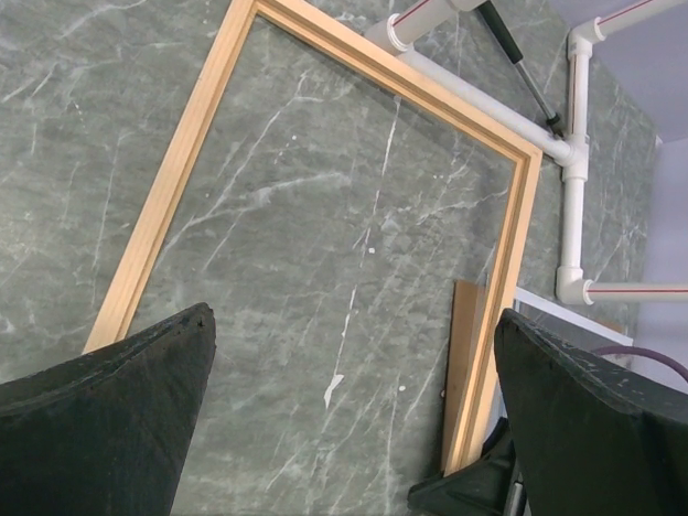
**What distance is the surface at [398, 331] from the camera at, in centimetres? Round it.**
It's about 48 cm away.

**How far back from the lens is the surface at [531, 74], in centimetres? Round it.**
It's roughly 63 cm from the lens.

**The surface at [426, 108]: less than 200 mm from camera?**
No.

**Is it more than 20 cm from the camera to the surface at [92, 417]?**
No.

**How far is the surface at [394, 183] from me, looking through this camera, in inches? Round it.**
I'd estimate 19 in.

